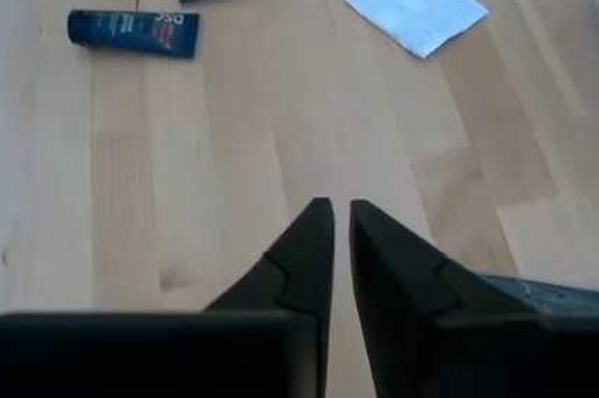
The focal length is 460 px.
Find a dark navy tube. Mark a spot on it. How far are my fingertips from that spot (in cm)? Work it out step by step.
Where the fingertips would meet: pixel (345, 221), depth ≈ 10.9 cm
Dark navy tube: pixel (139, 31), depth ≈ 37.3 cm
Ahead = object depth - fingertip depth = 37.3 - 10.9 = 26.4 cm
Right of the fingertips ≈ -14.2 cm
Down from the fingertips ≈ -10.9 cm
Straight-line distance = √(ahead² + right² + down²) = √(26.4² + (-14.2)² + (-10.9)²) = 31.9 cm
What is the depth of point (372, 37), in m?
0.377
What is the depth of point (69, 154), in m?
0.352
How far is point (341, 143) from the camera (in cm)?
34.2
